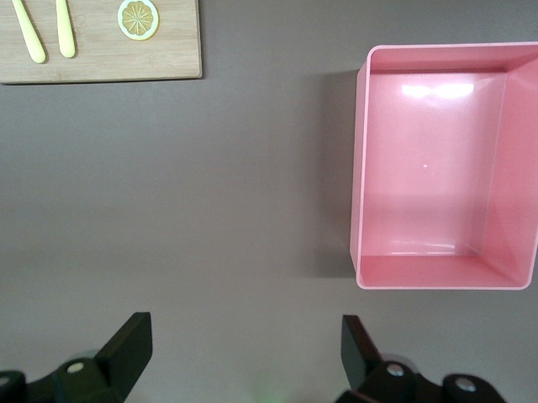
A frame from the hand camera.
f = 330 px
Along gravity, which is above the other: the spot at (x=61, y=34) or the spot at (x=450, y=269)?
The spot at (x=450, y=269) is higher.
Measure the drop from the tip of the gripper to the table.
The tips are 15.1 inches up.
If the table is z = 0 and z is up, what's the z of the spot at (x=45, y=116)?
Its height is 0.0 inches.
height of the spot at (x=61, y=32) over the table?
Its height is 0.9 inches.
